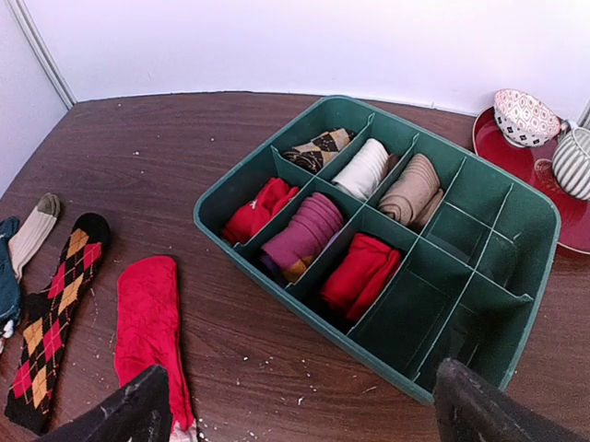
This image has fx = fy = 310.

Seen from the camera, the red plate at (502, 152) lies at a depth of 397 millimeters.
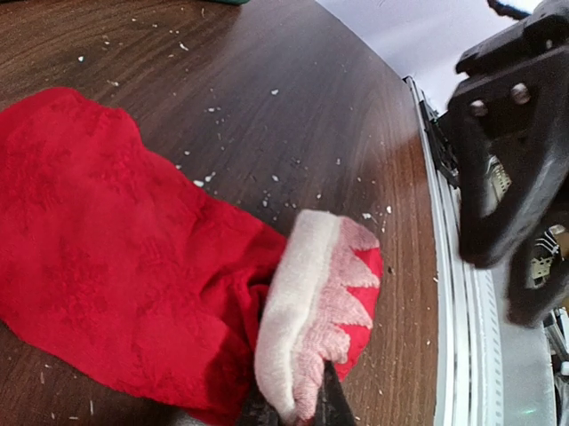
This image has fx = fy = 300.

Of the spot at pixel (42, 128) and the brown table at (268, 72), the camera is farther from the brown table at (268, 72).
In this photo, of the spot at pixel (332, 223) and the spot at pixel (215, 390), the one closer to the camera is the spot at pixel (215, 390).
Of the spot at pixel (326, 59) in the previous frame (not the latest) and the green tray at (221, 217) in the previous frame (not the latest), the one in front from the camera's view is the green tray at (221, 217) in the previous frame (not the latest).
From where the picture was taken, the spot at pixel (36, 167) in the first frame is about 502 millimeters away.
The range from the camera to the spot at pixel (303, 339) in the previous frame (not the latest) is 287 millimeters.
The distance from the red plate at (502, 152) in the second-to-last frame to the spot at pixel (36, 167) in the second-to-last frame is 880 millimeters.
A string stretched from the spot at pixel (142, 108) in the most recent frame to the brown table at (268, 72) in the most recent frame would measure 107 millimeters.
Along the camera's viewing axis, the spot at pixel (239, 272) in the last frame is 99 millimeters out.
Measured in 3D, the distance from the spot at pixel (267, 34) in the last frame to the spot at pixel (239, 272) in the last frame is 220 millimeters.
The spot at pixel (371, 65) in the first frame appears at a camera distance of 458 millimeters.
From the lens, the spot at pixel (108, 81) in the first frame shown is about 582 millimeters away.
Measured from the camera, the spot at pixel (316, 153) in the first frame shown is 343 millimeters away.
